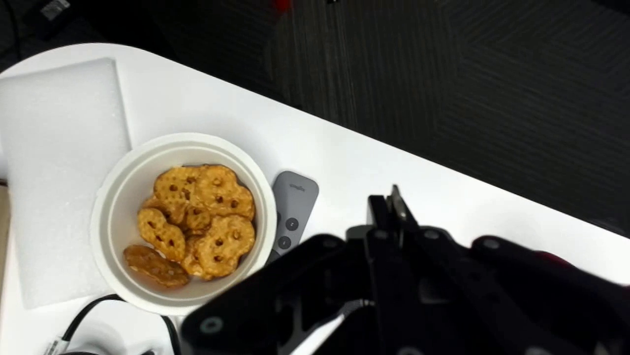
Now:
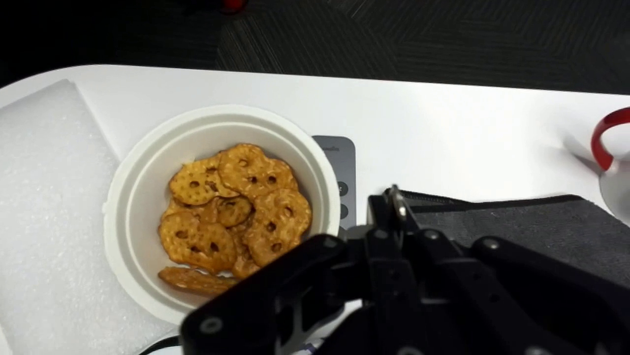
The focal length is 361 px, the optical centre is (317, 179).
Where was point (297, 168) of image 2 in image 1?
[255, 201]
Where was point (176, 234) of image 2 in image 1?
[148, 222]
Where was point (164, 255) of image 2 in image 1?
[136, 232]
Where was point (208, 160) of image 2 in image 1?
[192, 170]
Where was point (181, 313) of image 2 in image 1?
[126, 289]
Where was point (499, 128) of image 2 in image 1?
[454, 215]
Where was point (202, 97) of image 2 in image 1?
[211, 105]
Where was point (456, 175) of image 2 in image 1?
hidden
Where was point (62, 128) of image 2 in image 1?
[95, 101]
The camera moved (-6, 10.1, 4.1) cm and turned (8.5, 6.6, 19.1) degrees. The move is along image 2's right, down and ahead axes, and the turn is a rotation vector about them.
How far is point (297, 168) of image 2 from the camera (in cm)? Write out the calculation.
In image 1: (255, 201)
Lens distortion: small
Corrected for the turn = (255, 201) rotated by (-8.5, -6.6, -19.1) degrees = (230, 283)
Disparity in y = 283 - 168 = 115 px
Pixels from centre = 283 - 179 = 104 px
Depth = (focal length * move down - pixels from centre * move ahead) / disparity = (361 * 10.1 - 104 * 4.1) / 115 = (3646.1 - 426.4) / 115 = 3219.7 / 115 = 28.0 cm
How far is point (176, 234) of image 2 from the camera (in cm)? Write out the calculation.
In image 1: (148, 222)
Lens distortion: small
Corrected for the turn = (148, 222) rotated by (-8.5, -6.6, -19.1) degrees = (122, 348)
Disparity in y = 348 - 234 = 114 px
Pixels from centre = 348 - 179 = 169 px
Depth = (focal length * move down - pixels from centre * move ahead) / disparity = (361 * 10.1 - 169 * 4.1) / 114 = (3646.1 - 692.9) / 114 = 2953.2 / 114 = 25.9 cm
